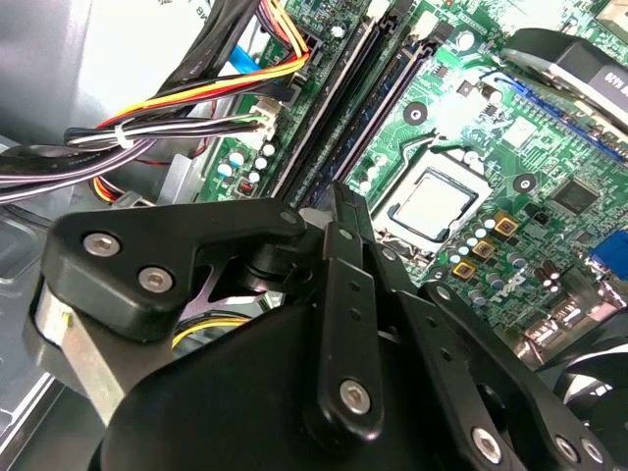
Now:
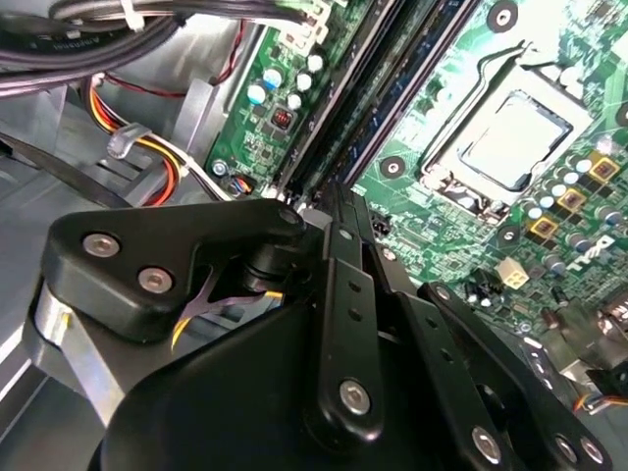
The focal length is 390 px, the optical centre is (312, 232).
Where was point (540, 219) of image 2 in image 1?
[460, 263]
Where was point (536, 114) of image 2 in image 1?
[447, 185]
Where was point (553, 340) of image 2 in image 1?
hidden
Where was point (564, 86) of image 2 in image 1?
[468, 164]
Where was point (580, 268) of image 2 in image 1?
[500, 300]
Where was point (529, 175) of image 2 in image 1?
[448, 229]
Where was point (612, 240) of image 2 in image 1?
[524, 279]
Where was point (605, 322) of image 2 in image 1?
[525, 344]
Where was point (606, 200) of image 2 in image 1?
[515, 248]
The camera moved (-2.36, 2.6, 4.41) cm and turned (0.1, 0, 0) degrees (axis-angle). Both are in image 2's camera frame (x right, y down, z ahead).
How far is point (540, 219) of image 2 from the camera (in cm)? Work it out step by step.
Match in image 1: (460, 263)
Lens distortion: small
Without the rotation = (460, 263) rotated by (-0.1, 0, 0) degrees = (460, 264)
Shift in x = 460 − 540 = -80 px
Pixels from centre = 460 − 312 = 148 px
Depth = (focal length × move right − pixels from centre × move ahead) / shift = (390 × (-2.36) − 148 × 4.41) / (-80) = (-920.4 − 652.68) / (-80) = -1573.08 / (-80) = 19.7 cm
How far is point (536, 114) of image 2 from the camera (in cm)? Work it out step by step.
Match in image 1: (447, 185)
Lens distortion: small
Without the rotation = (447, 185) rotated by (-0.1, 0, 0) degrees = (447, 186)
Shift in x = 447 − 536 = -89 px
Pixels from centre = 447 − 312 = 135 px
Depth = (focal length × move right − pixels from centre × move ahead) / shift = (390 × (-2.36) − 135 × 4.41) / (-89) = (-920.4 − 595.35) / (-89) = -1515.75 / (-89) = 17.0 cm
